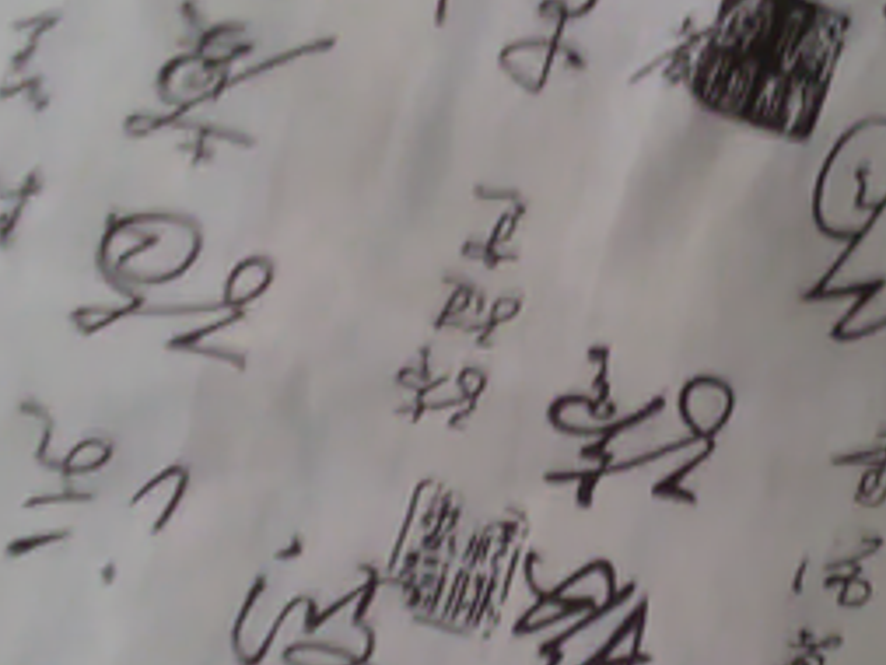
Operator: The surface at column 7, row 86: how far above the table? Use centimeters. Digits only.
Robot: 0.0
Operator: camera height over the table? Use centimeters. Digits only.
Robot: 35.9
